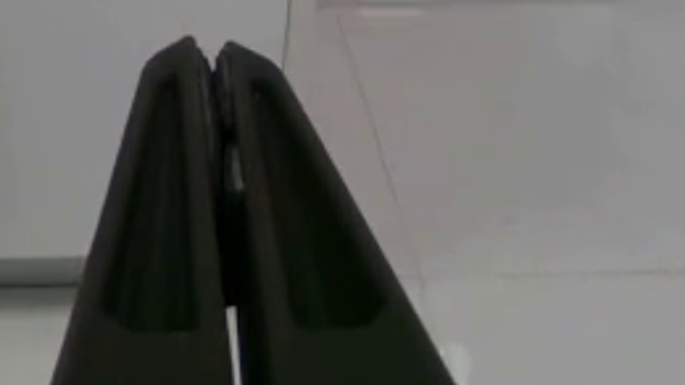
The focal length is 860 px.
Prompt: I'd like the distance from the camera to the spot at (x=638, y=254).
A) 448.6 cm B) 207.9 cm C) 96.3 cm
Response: C

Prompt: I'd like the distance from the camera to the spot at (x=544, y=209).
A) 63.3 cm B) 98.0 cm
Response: B

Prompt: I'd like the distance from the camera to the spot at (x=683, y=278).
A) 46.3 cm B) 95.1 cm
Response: B

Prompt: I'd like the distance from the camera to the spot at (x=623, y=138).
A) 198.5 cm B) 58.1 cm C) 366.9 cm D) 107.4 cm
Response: D

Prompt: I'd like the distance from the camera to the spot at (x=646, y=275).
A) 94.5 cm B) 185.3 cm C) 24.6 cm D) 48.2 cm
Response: A

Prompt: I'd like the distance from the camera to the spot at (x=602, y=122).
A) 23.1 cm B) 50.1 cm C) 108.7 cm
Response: C

